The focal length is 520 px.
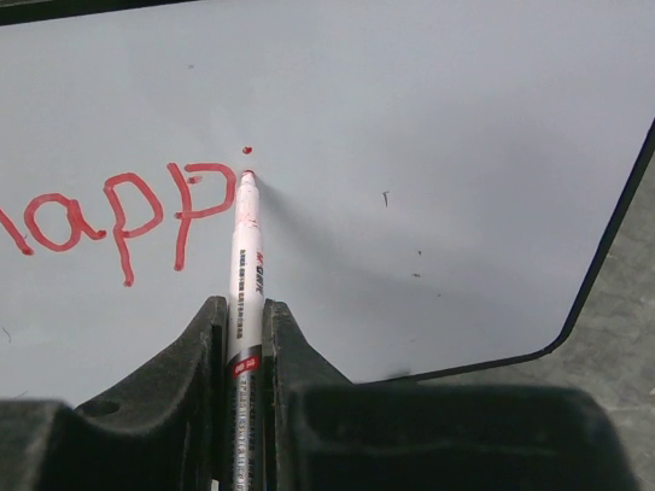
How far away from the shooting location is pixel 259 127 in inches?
6.93

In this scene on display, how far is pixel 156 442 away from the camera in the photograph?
0.059 metres

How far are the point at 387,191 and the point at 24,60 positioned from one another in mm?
131

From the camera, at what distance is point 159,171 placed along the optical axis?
0.178 metres

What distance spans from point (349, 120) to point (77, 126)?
0.296ft

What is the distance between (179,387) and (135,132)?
0.109 metres

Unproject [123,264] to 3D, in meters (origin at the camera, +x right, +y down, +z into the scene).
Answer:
(-0.081, 0.008, 0.200)

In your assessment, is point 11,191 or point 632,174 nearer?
point 11,191

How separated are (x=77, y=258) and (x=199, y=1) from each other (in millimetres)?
107

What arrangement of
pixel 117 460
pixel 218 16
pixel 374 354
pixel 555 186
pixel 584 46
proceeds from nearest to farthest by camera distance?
pixel 117 460, pixel 218 16, pixel 584 46, pixel 555 186, pixel 374 354

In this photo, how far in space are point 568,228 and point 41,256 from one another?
8.65 inches

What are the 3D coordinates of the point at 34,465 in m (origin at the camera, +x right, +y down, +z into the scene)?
(-0.021, 0.016, 0.036)

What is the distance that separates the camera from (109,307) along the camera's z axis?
21.2 cm

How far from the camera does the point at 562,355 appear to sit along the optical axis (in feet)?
1.095

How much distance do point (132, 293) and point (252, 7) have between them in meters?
0.122

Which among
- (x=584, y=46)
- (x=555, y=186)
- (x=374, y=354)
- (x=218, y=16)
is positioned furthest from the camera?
(x=374, y=354)

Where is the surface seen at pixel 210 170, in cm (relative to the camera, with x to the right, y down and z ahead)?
(-4.2, -2.6, 18.2)

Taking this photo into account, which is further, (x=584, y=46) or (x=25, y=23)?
(x=584, y=46)

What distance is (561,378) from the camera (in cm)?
33.1

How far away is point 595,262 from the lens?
25.7 cm

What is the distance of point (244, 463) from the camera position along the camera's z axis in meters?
0.100

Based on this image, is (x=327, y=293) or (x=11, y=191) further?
(x=327, y=293)

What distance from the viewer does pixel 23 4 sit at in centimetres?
13.5
